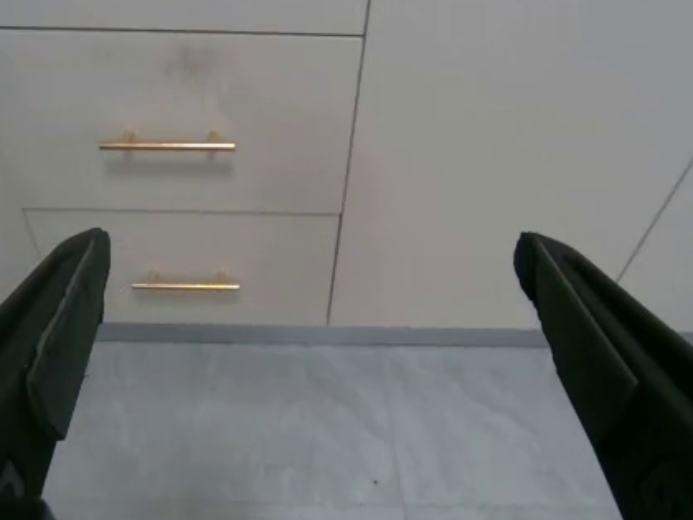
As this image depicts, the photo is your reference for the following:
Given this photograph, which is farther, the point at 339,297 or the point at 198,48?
the point at 339,297

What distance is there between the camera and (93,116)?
2.056 feet

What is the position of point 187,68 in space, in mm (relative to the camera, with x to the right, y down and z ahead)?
(-185, -221, 600)

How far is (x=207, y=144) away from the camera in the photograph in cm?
65.7

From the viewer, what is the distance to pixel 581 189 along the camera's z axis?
800mm

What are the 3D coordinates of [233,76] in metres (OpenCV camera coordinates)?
(-0.134, -0.215, 0.616)

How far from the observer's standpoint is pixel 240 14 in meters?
0.568

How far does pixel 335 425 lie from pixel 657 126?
0.632 m

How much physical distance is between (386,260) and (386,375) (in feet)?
0.769

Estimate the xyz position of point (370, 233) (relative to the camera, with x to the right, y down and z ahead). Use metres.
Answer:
(0.032, -0.039, 0.819)

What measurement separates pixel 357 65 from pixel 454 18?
115 mm

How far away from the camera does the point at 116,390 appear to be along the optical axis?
0.891m

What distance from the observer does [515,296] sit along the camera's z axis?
3.112ft

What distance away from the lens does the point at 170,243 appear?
2.591 ft

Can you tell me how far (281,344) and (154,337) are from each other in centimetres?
24.1

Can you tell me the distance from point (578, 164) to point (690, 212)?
0.222 metres

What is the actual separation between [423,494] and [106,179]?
665 millimetres

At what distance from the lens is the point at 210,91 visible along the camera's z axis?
625 mm

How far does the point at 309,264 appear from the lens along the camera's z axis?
2.777 feet

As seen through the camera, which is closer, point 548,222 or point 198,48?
point 198,48

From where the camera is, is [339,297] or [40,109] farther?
[339,297]
